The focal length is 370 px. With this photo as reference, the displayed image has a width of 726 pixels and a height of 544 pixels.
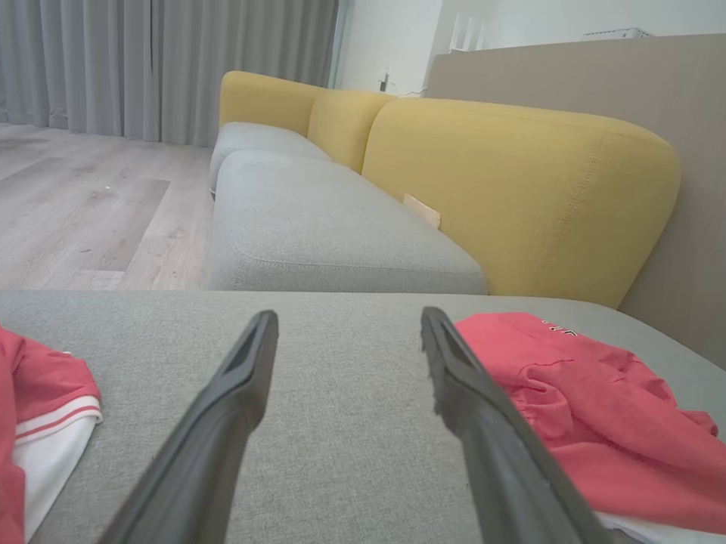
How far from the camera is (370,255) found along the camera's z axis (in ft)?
2.334

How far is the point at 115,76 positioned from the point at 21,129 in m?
0.819

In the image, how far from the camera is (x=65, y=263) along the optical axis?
108.7 cm

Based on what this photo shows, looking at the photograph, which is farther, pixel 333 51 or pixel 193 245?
pixel 333 51

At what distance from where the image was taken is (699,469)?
0.889 feet

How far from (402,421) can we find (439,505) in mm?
65

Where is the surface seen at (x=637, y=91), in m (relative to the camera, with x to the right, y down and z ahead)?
(0.653, -0.429, 0.897)

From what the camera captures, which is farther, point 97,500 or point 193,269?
point 193,269

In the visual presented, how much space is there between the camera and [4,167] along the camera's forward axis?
179.2 cm

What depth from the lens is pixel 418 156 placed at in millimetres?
1223

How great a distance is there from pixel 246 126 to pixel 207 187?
0.460 meters

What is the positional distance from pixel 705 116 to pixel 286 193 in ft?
2.996

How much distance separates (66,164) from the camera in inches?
81.39

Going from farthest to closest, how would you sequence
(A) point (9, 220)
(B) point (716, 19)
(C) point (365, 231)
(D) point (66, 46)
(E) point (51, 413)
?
1. (D) point (66, 46)
2. (A) point (9, 220)
3. (B) point (716, 19)
4. (C) point (365, 231)
5. (E) point (51, 413)

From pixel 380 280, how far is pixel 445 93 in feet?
4.342

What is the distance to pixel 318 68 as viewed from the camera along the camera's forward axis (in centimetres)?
343.8

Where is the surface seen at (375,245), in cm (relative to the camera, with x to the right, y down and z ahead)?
(2.5, -5.3, 74.2)

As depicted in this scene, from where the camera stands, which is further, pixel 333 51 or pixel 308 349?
pixel 333 51

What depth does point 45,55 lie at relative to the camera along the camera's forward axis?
271.2 centimetres

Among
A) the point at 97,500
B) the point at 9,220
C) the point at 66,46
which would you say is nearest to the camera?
the point at 97,500

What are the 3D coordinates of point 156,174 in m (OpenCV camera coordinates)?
(-1.268, -0.597, 2.226)

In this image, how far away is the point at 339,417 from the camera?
269 millimetres

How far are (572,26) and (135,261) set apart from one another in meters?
1.778
